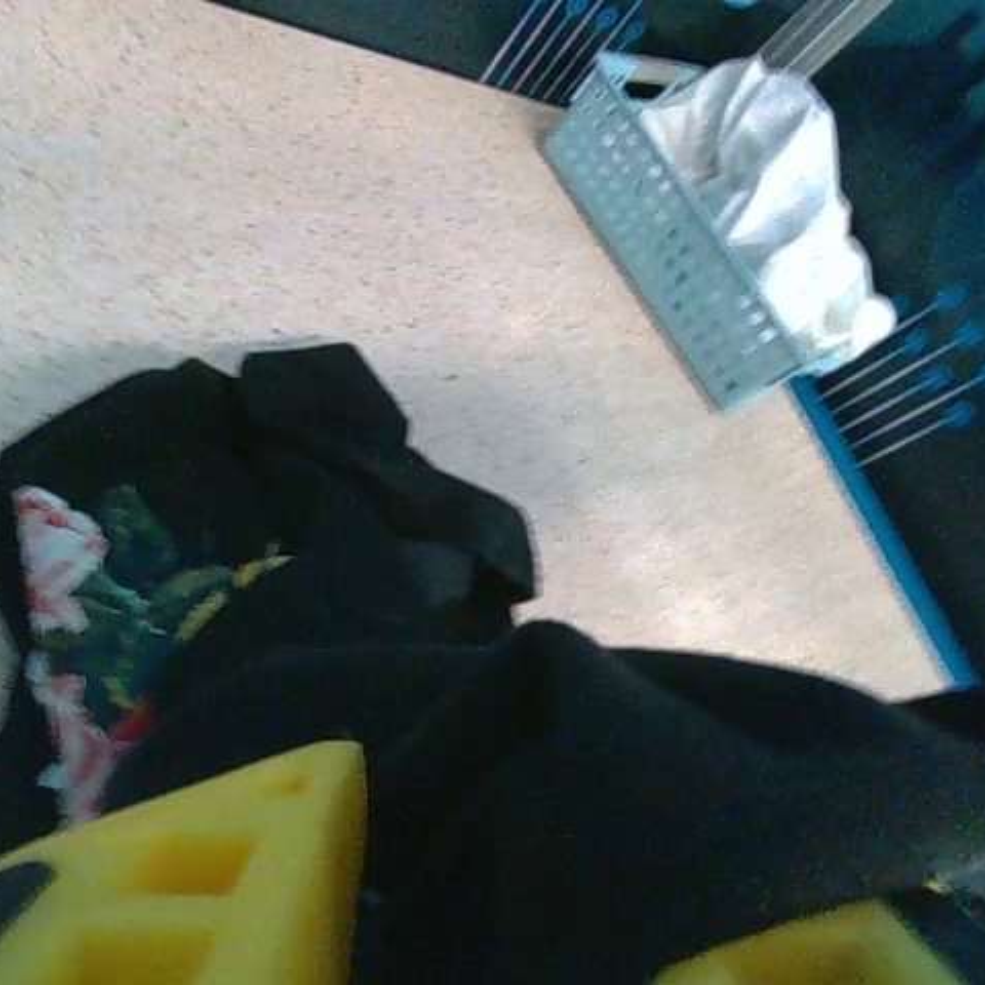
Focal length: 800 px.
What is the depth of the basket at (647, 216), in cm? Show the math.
Physical size ≈ 28.4 cm
Edge pixels: (599, 55), (741, 403)
Size in pixels = sqrt((741 - 599)^2 + (403 - 55)^2) = 376 px
Depth = focal length * physical size / size in pixels = 800 * 28.4 / 376 = 60.4 cm
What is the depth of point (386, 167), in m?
0.53
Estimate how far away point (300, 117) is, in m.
0.50
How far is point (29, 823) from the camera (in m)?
0.24
